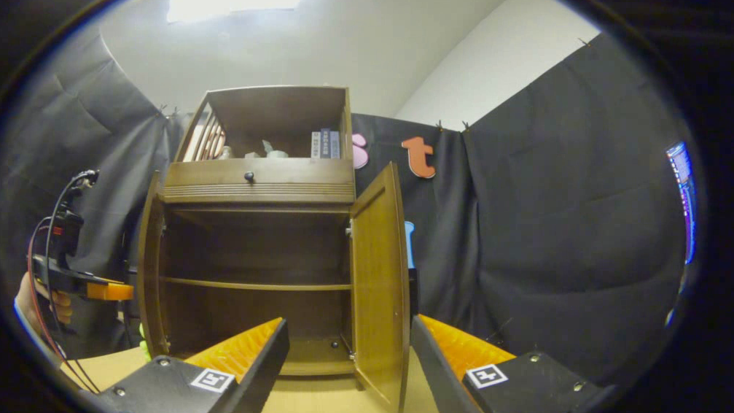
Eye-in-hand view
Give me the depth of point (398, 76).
Approximately 2.186 m.
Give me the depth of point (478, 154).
Approximately 1.240 m.
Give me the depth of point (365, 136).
Approximately 1.246 m.
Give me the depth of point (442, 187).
Approximately 1.207 m.
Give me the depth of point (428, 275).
Approximately 1.010 m.
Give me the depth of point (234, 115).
Approximately 0.877 m.
